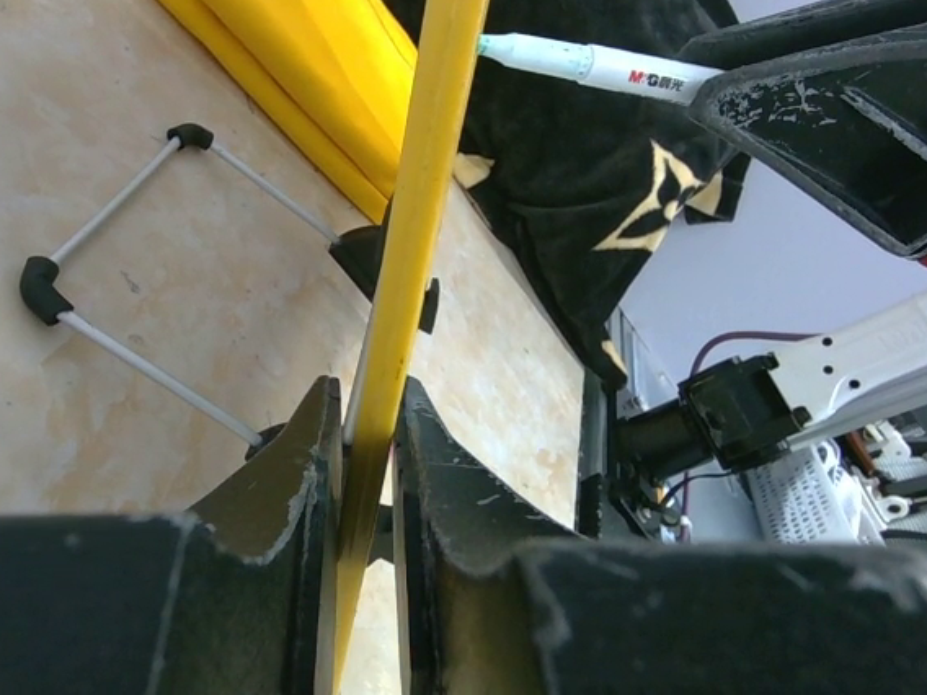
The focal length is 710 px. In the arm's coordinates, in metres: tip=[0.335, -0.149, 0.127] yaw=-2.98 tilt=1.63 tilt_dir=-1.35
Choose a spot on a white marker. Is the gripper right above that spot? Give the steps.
White marker: pixel (601, 67)
Where the gripper would land: (82, 572)
Gap right in the picture: about 0.018 m
Gap up in the picture: about 0.076 m
Picture right, in the arm's axes = (cos(yaw), sin(yaw)) = (cos(-2.98), sin(-2.98)) = (-0.987, -0.161)
Picture up, in the arm's axes = (-sin(yaw), cos(yaw)) = (0.161, -0.987)
Move = gap right * picture right + gap up * picture up = 0.018 * (-0.987, -0.161) + 0.076 * (0.161, -0.987) = (-0.006, -0.078) m
Target = tip + move = (0.335, -0.149) + (-0.006, -0.078) = (0.329, -0.227) m
Length of the move = sqrt((-0.006)^2 + (-0.078)^2) = 0.078 m
Lined up (within 0.02 m)? 0.078 >= 0.02, so no
